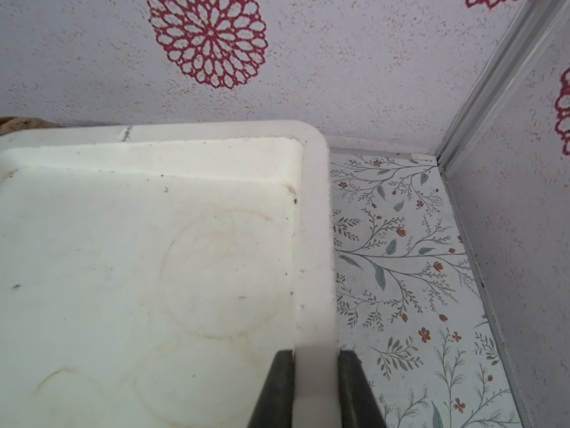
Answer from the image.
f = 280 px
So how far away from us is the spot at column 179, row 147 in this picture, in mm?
about 162 mm
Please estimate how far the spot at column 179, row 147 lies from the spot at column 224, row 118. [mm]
about 423 mm
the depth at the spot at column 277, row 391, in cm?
about 7 cm
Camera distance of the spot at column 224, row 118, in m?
about 0.56 m
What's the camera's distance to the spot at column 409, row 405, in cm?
about 32 cm
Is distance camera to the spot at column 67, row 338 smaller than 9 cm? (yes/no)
no
